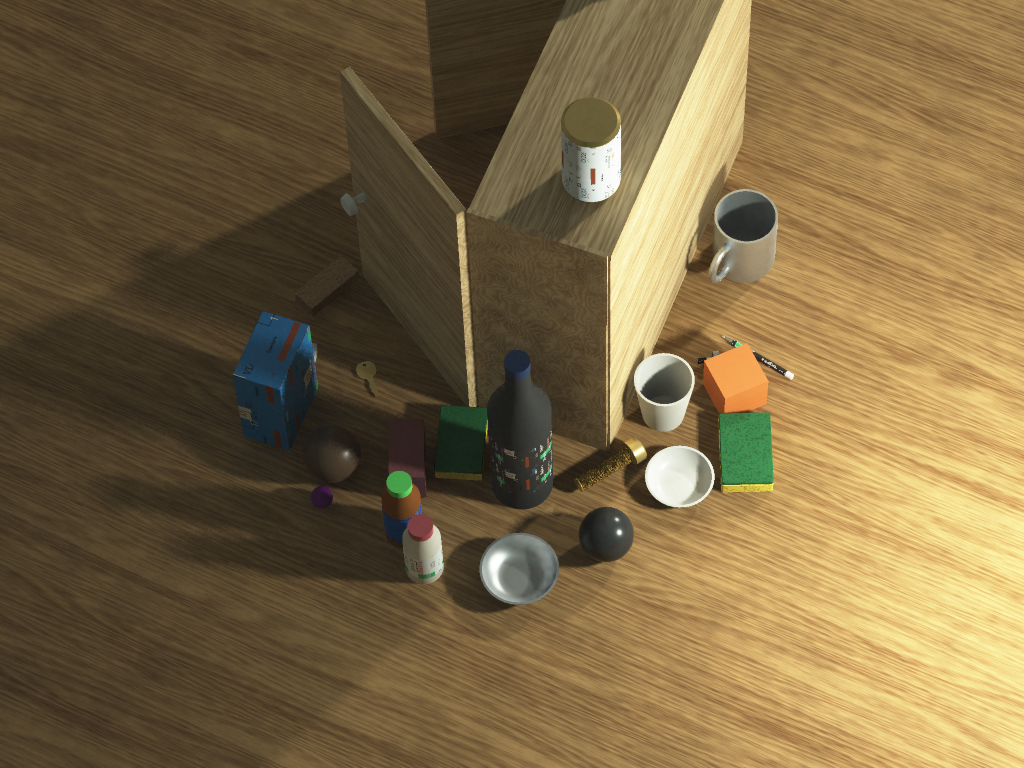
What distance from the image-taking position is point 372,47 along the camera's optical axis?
4.646 metres

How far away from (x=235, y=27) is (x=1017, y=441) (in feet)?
3.832

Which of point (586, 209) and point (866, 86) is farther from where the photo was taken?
point (866, 86)

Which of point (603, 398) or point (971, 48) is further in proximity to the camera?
point (971, 48)

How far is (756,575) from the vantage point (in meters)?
4.262

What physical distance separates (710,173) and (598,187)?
480mm

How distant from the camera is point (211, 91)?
461.8 cm

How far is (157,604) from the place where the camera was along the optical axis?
4261 mm

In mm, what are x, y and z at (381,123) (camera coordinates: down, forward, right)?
(-297, 4039, -149)

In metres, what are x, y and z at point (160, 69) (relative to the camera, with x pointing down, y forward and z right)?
(-0.412, 4.637, -0.460)

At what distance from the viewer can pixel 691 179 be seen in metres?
4.286

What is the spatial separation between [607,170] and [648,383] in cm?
48.7

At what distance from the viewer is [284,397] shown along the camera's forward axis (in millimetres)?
4254

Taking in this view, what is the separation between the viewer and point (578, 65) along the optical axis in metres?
4.071

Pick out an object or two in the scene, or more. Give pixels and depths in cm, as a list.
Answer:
- cube (735, 381): 432.5 cm
- ball (606, 534): 422.3 cm

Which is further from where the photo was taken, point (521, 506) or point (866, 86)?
point (866, 86)

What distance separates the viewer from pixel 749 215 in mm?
4463

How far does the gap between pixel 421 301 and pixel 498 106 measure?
363 mm
